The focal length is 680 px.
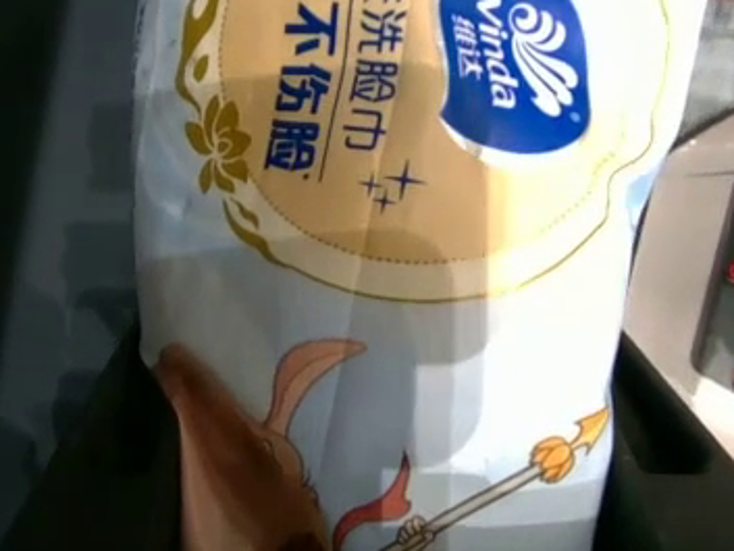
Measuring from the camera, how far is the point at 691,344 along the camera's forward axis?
955 millimetres

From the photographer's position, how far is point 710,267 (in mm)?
952

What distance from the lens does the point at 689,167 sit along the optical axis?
95.4 centimetres

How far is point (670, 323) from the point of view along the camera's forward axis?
96.1 cm
